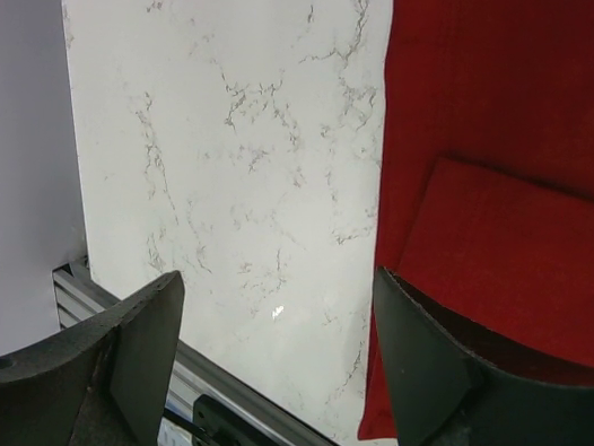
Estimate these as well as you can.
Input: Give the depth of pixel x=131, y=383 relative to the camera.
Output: 9.7 centimetres
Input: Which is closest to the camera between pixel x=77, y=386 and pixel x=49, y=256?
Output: pixel x=77, y=386
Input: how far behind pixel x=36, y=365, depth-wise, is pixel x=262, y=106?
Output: 17.0 centimetres
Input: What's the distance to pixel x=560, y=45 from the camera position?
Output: 16.1 centimetres
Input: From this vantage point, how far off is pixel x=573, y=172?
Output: 17.2 centimetres
